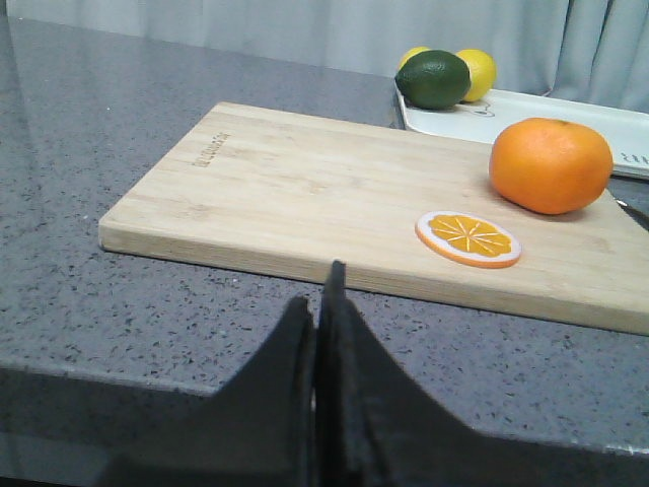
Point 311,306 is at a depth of 0.239 metres.
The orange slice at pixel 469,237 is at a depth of 0.279 metres.
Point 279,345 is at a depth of 0.096 metres.
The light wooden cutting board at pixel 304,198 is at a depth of 0.303 metres.
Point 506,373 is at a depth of 0.216 metres.
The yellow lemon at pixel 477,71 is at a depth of 0.616 metres.
